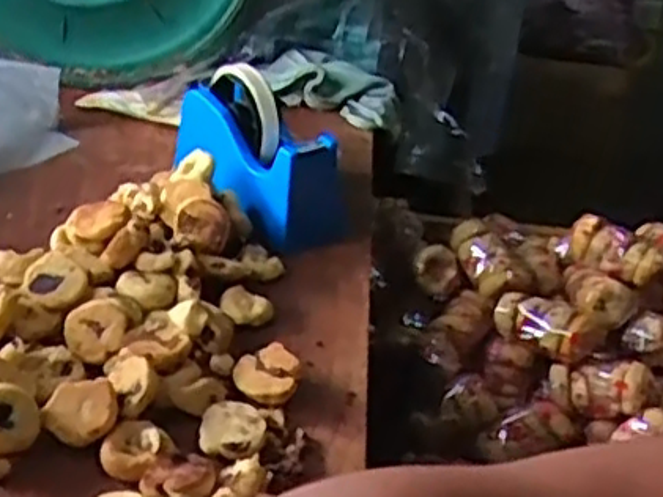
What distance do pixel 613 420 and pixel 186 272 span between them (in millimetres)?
343

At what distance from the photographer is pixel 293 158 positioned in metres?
0.656

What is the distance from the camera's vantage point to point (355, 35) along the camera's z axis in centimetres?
89.7

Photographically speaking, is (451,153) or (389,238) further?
(451,153)

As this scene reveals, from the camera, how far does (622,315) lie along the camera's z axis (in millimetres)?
734

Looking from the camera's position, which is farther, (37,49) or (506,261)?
(37,49)

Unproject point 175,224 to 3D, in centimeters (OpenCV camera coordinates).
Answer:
(-11.2, -1.8, 65.3)

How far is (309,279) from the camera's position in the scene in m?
0.669

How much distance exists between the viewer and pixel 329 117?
87.0cm

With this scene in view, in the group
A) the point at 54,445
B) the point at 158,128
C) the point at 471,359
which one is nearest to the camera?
the point at 54,445

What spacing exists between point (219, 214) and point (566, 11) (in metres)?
1.138

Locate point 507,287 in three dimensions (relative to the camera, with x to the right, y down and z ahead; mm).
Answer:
(144, 31, 746)

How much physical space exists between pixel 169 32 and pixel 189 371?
15.53 inches

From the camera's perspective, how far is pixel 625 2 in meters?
1.504

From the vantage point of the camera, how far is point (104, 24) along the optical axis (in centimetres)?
84.1

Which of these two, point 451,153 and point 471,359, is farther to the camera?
point 451,153

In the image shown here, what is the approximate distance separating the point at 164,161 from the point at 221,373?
0.936ft

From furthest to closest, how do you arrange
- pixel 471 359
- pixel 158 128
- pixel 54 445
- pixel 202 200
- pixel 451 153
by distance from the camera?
pixel 451 153 > pixel 158 128 > pixel 471 359 > pixel 202 200 > pixel 54 445

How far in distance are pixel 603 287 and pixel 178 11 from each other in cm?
44.4

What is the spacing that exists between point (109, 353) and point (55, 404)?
5.7 cm

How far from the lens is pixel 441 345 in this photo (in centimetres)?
71.2

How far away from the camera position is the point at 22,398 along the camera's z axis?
1.671 feet

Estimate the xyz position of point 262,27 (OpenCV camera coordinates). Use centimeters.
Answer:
(-6.9, -22.0, 90.5)
